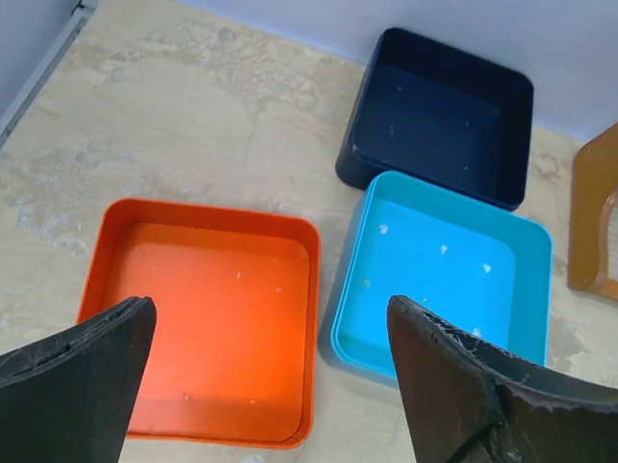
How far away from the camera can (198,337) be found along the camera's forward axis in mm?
364

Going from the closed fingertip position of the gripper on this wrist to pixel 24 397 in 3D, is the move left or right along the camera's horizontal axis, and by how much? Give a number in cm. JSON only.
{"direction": "left", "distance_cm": 3.8}

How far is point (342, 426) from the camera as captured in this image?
361 millimetres

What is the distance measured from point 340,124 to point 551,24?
232mm

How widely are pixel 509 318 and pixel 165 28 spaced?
0.501 meters

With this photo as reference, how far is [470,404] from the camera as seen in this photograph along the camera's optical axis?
0.273 ft

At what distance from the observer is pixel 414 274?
0.425 m

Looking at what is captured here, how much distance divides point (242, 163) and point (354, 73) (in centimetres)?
18.9

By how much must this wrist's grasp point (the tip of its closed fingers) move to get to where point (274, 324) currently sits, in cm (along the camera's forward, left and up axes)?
(23.3, 1.8, -5.9)

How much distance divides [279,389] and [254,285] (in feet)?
0.312

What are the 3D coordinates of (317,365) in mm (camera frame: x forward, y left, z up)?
(377, -7, -122)

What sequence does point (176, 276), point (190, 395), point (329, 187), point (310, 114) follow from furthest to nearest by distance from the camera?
point (310, 114) → point (329, 187) → point (176, 276) → point (190, 395)

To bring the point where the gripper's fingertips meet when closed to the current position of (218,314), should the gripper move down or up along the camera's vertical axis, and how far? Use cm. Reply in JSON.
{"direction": "down", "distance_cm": 5.0}

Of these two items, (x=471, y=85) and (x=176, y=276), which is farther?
(x=471, y=85)

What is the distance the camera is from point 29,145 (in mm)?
400

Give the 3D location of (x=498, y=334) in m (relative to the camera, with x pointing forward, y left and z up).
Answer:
(0.418, -0.188, -0.102)

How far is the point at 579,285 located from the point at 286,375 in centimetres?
31.9

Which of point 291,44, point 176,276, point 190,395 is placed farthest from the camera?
point 291,44

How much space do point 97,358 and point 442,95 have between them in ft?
1.687

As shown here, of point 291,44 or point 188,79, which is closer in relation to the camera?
point 188,79

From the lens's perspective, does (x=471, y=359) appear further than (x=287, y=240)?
No

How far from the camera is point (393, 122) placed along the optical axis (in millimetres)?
492

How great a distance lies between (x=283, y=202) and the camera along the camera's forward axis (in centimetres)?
43.0

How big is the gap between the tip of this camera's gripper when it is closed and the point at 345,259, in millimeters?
244

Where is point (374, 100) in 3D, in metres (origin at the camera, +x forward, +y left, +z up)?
(0.499, -0.077, 0.156)

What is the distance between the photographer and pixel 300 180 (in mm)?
443

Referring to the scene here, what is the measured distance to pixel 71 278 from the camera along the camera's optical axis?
0.363 m
